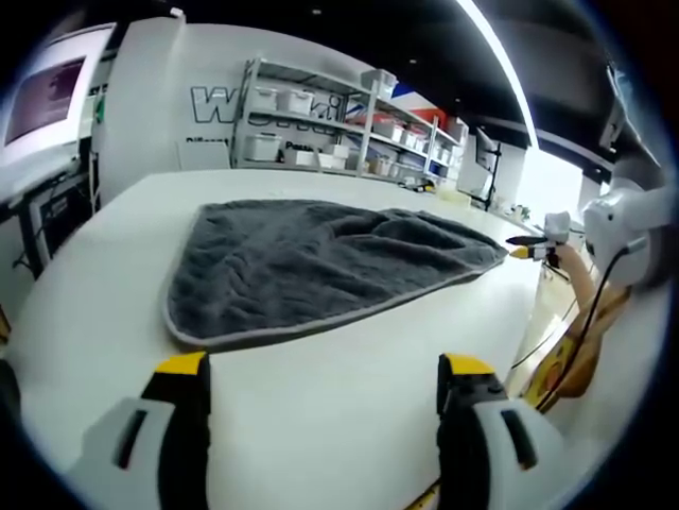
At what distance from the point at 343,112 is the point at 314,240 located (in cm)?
328.4

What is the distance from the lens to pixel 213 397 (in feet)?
0.314

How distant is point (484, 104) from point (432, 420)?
18.769ft

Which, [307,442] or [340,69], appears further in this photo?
[340,69]

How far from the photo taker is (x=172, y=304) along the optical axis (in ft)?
0.454

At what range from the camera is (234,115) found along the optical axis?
202.4cm

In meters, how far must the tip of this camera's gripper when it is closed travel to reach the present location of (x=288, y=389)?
0.042

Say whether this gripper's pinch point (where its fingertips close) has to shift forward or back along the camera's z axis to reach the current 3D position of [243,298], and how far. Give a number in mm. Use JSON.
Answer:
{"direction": "forward", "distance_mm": 47}

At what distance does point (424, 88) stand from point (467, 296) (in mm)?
4895

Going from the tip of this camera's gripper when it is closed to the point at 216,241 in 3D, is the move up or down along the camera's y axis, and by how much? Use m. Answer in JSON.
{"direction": "up", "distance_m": 0.065}

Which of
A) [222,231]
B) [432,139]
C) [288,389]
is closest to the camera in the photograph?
[288,389]

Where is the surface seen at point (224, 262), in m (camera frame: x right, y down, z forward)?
(-0.108, 0.009, 0.199)

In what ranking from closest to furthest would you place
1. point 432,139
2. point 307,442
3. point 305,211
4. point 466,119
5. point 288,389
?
point 307,442, point 288,389, point 305,211, point 432,139, point 466,119

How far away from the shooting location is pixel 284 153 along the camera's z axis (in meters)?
2.338

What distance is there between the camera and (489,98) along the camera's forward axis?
9.626 ft

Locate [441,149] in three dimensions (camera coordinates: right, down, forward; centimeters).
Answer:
(235.3, -228.9, 408.8)

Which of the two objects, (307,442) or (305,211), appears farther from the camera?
(305,211)

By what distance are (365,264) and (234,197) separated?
0.389m

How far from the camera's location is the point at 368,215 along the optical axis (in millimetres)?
374

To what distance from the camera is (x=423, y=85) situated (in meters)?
3.229

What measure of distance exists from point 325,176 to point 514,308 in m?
1.092

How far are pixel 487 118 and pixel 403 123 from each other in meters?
2.710

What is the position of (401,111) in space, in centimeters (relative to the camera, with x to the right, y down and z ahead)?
(106.9, -227.3, 290.8)

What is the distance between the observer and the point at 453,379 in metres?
0.075

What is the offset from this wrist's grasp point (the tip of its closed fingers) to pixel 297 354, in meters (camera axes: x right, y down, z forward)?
(-0.023, 0.019, 0.019)

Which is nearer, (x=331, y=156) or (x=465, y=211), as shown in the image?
(x=465, y=211)

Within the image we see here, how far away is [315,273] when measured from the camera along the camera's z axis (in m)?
0.224
